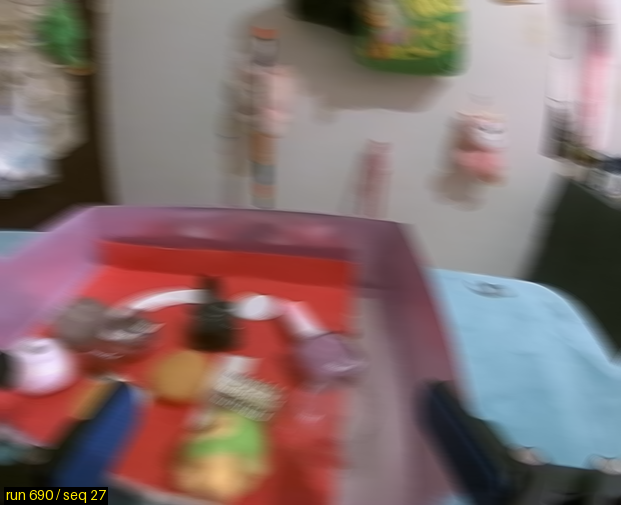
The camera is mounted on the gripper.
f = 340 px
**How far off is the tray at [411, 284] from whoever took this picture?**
9.0 inches

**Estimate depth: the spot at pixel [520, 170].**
43.7 inches

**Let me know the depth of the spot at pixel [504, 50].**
36.2 inches

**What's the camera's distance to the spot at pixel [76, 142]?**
38.5 inches

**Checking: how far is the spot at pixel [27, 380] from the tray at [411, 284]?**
10.4 inches

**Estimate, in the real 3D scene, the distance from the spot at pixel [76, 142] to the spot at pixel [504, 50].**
61.8 inches

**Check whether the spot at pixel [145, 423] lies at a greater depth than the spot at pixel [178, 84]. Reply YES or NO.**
NO

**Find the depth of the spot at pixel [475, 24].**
35.0 inches

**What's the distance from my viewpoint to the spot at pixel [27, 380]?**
5.7 inches

